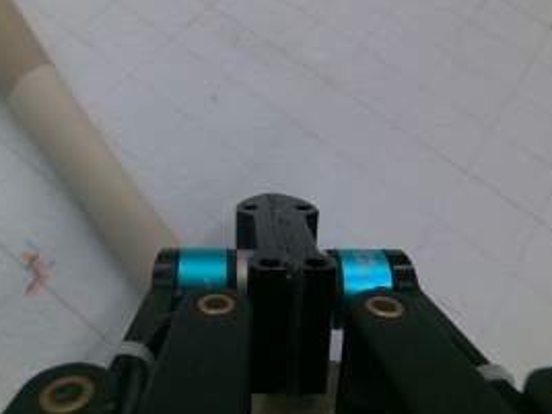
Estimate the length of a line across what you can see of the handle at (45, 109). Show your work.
Actual size ≈ 1.6 cm
Edge pixels: (24, 126), (71, 90)
Apparent size = √((71 − 24)² + (126 − 90)²) = 59 px
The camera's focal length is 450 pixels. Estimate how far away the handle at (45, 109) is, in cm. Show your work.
Distance = focal length × actual size / apparent size = 450 × 1.6 / 59 = 12.2 cm
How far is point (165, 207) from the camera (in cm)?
11.7
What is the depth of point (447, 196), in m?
0.127
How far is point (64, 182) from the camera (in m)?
0.116
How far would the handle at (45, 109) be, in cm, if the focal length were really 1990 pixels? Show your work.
Distance = focal length × actual size / apparent size = 1990 × 1.6 / 59 = 54.0 cm
